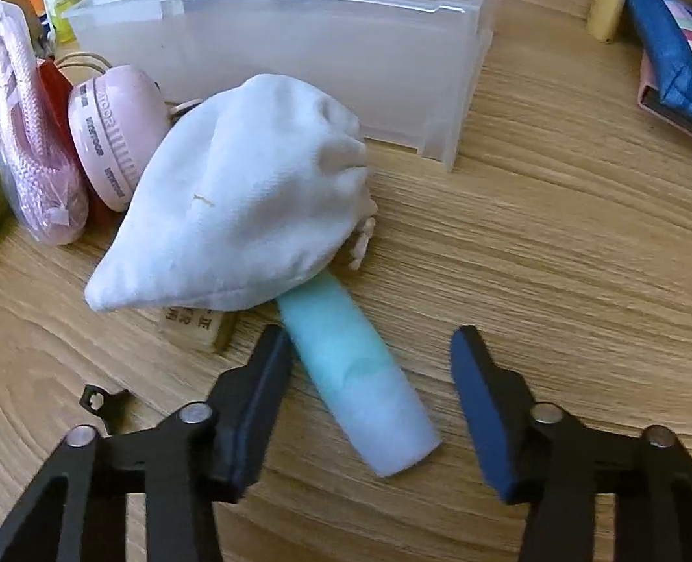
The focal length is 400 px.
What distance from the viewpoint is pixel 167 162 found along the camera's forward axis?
0.119 m

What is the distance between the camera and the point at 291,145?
108 mm

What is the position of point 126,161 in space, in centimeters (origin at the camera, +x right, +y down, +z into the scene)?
(-8.4, -4.3, 13.1)

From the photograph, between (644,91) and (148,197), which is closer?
(148,197)

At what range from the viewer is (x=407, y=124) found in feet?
0.543

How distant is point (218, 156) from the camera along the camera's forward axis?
10.8 centimetres

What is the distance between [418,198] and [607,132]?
0.429 ft

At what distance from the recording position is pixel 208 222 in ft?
0.330

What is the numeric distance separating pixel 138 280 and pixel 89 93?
8.9 cm

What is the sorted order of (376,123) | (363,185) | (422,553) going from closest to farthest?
(422,553) → (363,185) → (376,123)

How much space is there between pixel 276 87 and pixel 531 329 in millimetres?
120

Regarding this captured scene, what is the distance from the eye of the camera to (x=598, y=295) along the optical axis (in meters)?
0.133

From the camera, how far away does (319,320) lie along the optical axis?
0.118 metres

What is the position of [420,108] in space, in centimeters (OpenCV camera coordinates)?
(3.1, -7.1, 15.4)

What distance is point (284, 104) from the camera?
116mm

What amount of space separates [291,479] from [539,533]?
7.8 centimetres

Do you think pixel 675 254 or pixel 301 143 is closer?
pixel 301 143

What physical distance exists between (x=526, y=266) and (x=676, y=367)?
3.02 inches

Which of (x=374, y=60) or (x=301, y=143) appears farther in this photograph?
(x=374, y=60)

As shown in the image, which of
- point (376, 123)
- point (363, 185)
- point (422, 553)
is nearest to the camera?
point (422, 553)

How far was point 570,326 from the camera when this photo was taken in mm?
128

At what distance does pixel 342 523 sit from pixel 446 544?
30 mm

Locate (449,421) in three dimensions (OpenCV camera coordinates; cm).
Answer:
(3.1, 4.4, 11.6)
